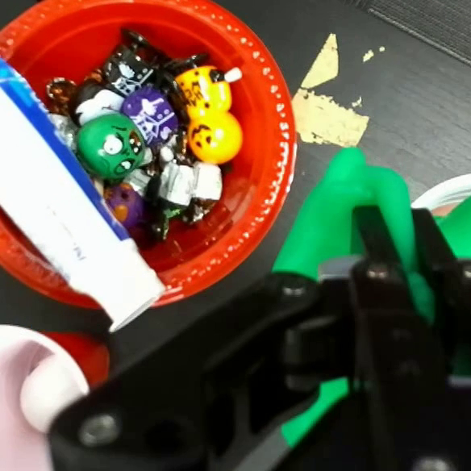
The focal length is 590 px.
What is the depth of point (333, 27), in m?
0.381
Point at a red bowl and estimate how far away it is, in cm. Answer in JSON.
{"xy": [56, 40], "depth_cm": 32.5}
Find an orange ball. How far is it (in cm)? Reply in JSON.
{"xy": [214, 131], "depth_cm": 32.4}
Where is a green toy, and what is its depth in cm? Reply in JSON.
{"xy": [110, 143], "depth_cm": 29.2}
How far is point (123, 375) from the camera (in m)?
0.096
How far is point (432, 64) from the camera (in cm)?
38.1
